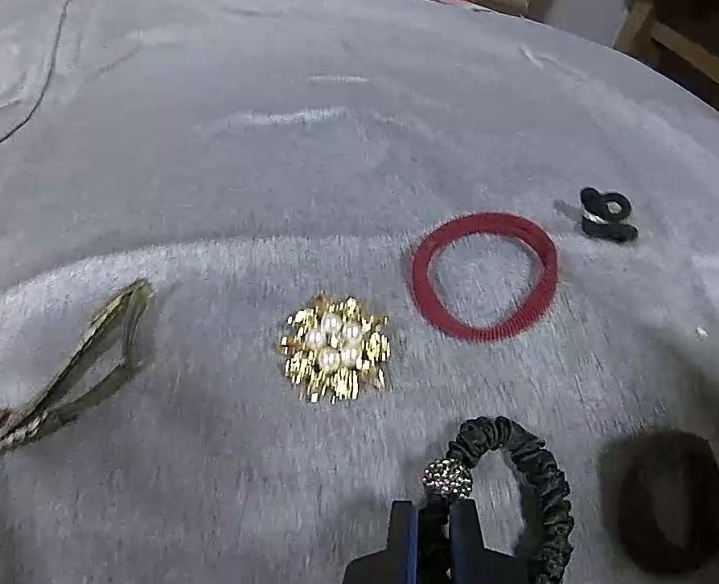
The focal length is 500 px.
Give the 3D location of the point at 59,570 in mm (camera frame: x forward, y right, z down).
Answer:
(109, -93, 75)

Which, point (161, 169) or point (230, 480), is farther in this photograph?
point (161, 169)

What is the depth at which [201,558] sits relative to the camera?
116 mm

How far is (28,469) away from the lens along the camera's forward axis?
0.131 m

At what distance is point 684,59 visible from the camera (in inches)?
29.43

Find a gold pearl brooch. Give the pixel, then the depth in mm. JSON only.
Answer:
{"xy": [338, 347], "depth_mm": 156}

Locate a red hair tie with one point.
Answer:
(484,275)

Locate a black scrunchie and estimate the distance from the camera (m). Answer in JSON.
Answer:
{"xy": [543, 488], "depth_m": 0.127}

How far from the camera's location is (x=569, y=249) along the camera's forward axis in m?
0.209

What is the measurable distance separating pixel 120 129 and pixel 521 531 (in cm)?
30.3

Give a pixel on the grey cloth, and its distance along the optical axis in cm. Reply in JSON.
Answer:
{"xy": [264, 142], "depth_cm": 25.3}

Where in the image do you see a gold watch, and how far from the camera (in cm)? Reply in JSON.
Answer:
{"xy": [55, 389], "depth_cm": 15.0}

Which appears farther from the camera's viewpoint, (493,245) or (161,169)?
(161,169)

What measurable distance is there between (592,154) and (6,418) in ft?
1.102

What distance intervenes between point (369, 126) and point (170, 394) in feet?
0.602

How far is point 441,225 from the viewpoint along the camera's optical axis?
19.3 centimetres

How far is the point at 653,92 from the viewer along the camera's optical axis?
421mm

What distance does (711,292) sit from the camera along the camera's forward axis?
0.697 feet

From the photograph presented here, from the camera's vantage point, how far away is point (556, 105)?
13.02 inches

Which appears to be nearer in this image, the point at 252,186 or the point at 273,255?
the point at 273,255

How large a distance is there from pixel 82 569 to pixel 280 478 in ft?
0.224

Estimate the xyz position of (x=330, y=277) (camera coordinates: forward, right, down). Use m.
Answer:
(0.185, -0.011, -0.005)

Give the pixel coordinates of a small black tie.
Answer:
(606, 214)
